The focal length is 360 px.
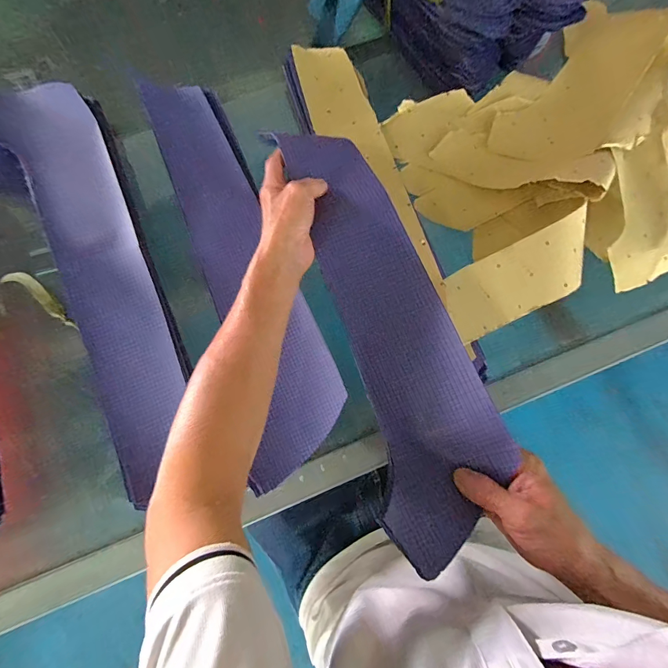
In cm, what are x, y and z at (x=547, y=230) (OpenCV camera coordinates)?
(26.3, -12.7, 44.3)

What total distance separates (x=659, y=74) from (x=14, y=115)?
0.850 meters

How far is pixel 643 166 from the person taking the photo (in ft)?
1.554

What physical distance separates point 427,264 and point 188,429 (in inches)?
13.85

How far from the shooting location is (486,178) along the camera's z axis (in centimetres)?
50.7

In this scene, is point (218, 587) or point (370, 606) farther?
point (370, 606)

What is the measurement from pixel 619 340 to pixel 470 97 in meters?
0.555

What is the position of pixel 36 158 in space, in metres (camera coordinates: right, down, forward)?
(-0.371, -0.219, 0.450)

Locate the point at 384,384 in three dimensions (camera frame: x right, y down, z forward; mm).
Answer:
(52, 52, 366)

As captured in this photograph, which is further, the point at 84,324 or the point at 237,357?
the point at 84,324

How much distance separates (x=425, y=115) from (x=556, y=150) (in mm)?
186

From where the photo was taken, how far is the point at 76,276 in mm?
429

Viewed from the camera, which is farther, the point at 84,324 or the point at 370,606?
the point at 84,324

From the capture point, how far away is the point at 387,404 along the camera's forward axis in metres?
0.360

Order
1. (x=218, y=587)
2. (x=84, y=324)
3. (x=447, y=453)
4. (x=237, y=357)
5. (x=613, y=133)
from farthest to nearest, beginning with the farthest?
(x=613, y=133) → (x=84, y=324) → (x=447, y=453) → (x=237, y=357) → (x=218, y=587)

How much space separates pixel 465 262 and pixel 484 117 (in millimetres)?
216

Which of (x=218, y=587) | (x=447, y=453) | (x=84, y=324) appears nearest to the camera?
(x=218, y=587)

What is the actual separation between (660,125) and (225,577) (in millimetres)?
710

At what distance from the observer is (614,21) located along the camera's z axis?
0.531 meters

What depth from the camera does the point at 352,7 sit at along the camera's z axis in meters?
0.534

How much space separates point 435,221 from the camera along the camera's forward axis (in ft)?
1.672

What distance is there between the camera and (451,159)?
20.41 inches

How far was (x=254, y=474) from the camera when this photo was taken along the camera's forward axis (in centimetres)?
39.4
